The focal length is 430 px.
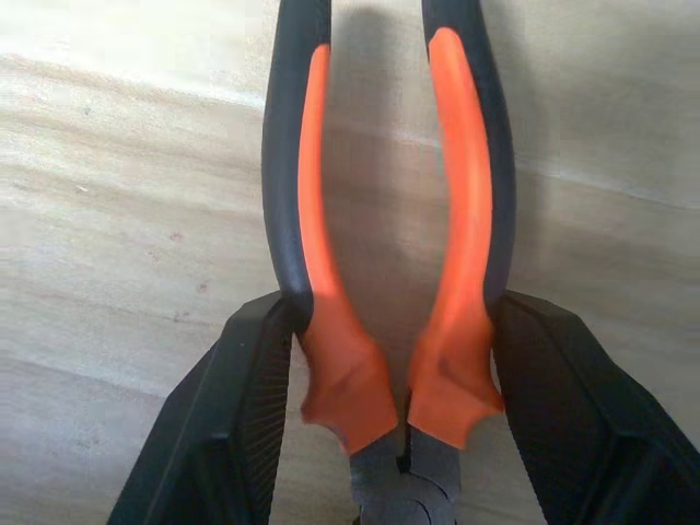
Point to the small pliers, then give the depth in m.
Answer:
(312, 219), 0.083 m

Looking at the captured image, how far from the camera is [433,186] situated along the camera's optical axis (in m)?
0.112

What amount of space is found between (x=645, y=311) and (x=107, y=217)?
0.142m

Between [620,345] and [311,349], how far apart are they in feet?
0.271

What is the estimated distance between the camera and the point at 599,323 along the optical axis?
111 mm

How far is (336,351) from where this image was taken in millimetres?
83

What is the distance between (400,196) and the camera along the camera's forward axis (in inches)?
4.40

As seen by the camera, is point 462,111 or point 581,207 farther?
point 581,207

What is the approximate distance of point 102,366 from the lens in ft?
0.352

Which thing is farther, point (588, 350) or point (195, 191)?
point (195, 191)

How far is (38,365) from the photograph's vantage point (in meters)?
0.109

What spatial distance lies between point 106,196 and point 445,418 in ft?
0.325

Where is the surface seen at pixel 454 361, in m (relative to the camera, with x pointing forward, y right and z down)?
(0.084, 0.021, 0.019)

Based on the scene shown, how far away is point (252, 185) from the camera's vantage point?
113mm

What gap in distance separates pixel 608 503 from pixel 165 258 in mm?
103

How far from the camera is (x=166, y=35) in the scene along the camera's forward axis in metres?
0.116

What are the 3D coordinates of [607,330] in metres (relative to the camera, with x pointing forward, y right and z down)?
(0.111, 0.069, 0.018)
